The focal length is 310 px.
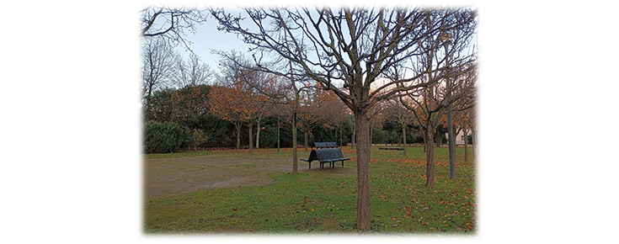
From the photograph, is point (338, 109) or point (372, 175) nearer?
point (372, 175)

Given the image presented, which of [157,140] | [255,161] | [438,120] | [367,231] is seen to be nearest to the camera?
[367,231]

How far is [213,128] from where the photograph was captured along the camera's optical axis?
2797cm

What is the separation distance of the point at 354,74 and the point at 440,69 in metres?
1.16

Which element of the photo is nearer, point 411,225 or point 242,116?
point 411,225

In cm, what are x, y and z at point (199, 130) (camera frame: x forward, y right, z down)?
(2531, -901, 72)

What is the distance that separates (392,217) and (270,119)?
2575 centimetres

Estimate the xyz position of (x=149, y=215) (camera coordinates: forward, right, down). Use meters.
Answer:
(4.84, -2.50, 1.47)

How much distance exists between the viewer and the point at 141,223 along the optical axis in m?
4.30

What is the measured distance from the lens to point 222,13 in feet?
16.1

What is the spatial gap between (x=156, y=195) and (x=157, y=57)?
19.1 meters

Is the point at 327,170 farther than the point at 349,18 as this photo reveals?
Yes

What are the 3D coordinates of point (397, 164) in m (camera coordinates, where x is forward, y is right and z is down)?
(13.18, 3.73, 1.81)

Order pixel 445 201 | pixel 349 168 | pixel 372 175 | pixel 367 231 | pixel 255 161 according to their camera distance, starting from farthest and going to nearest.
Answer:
pixel 255 161
pixel 349 168
pixel 372 175
pixel 445 201
pixel 367 231

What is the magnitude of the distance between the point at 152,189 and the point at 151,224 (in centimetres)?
326

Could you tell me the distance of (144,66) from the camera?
21000 mm

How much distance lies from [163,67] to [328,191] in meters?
21.3

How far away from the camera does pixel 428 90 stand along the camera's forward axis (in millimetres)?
7805

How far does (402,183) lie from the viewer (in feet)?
25.4

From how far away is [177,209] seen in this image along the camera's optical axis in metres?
5.29

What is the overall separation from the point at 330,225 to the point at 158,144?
19220mm

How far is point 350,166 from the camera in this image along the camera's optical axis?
12562 mm

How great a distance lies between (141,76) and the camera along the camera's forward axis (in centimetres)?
1983
